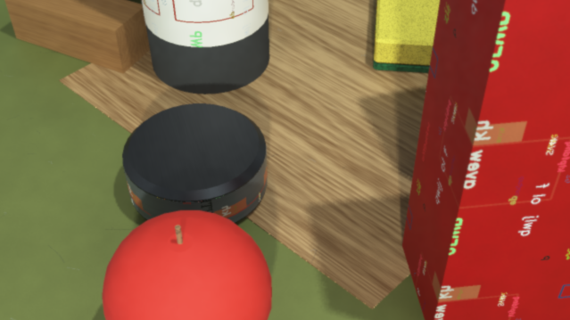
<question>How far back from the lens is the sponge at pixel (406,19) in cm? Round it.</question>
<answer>Maybe 56 centimetres.</answer>
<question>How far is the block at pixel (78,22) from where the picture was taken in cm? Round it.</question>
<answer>That's 54 centimetres.</answer>
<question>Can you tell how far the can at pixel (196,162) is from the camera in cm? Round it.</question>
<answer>About 43 centimetres.</answer>
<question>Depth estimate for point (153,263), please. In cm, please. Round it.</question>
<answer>I'd estimate 33 centimetres.</answer>
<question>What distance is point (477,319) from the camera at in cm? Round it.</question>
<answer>Roughly 38 centimetres from the viewpoint.</answer>
